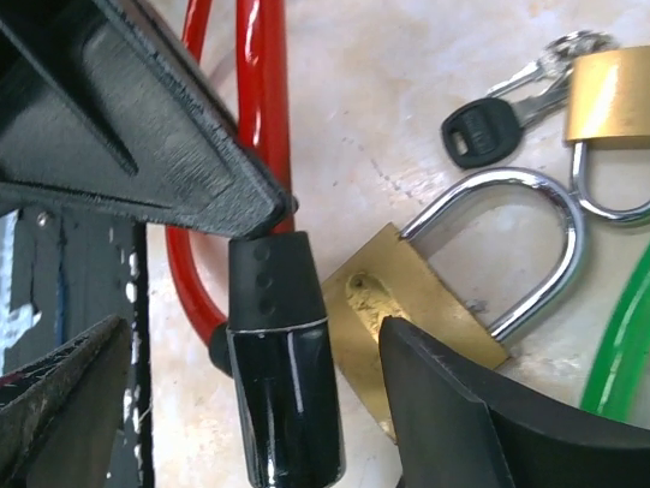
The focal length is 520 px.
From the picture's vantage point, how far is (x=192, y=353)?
25.1cm

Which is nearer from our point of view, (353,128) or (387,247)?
(387,247)

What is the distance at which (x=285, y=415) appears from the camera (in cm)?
11.2

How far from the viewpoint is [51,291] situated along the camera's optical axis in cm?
30.8

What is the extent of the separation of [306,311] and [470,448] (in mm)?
43

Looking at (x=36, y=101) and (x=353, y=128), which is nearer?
(x=36, y=101)

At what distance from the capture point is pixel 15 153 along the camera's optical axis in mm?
126

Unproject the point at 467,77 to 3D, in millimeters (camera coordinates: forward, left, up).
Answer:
(222, -58, 68)

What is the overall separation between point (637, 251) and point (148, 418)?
0.727 ft

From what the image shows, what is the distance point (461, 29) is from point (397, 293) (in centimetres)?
12.0

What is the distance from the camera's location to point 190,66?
0.128 metres

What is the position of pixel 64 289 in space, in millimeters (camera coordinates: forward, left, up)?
(307, 162, -28)

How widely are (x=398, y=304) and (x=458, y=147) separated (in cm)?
6.9

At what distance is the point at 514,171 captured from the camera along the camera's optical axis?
0.628 ft

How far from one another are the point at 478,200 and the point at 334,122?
0.262 feet

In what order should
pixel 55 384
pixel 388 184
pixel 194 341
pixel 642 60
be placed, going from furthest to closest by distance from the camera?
pixel 194 341 → pixel 388 184 → pixel 642 60 → pixel 55 384

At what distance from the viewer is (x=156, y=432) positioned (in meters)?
0.248

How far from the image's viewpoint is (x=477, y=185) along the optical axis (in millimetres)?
198

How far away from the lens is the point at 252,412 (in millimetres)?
114

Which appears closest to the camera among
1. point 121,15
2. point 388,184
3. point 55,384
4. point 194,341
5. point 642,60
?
point 55,384

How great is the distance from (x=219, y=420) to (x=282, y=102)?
161 millimetres

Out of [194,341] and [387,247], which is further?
[194,341]

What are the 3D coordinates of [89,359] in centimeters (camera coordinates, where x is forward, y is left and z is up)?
(10.6, 5.0, -2.5)
